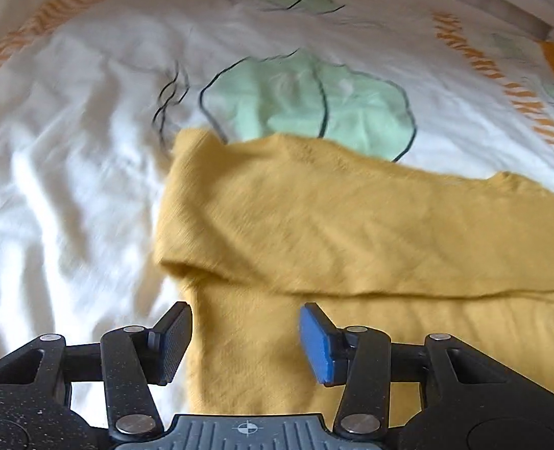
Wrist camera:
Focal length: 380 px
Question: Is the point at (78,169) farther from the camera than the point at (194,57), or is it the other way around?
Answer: The point at (194,57), it's more distant.

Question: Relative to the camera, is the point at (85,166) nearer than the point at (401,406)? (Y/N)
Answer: N

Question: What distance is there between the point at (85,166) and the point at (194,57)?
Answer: Straight line: 248 mm.

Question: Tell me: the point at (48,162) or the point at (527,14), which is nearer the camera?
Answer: Should be the point at (48,162).

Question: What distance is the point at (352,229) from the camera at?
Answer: Roughly 237 mm.

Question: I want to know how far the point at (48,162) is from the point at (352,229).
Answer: Roughly 217 mm.

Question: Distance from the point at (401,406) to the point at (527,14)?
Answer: Roughly 1339 mm in a straight line.

